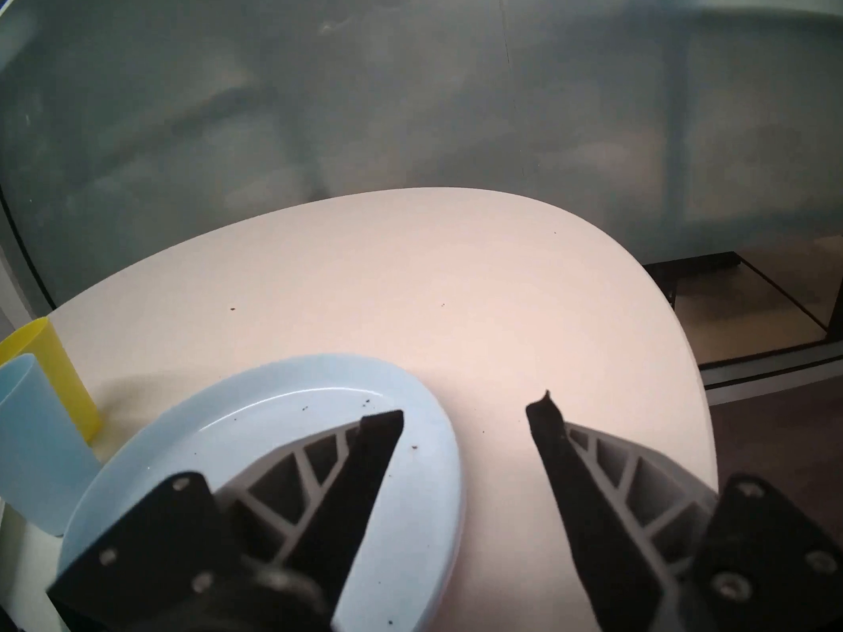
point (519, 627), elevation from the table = 0 millimeters
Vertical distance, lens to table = 143 millimeters
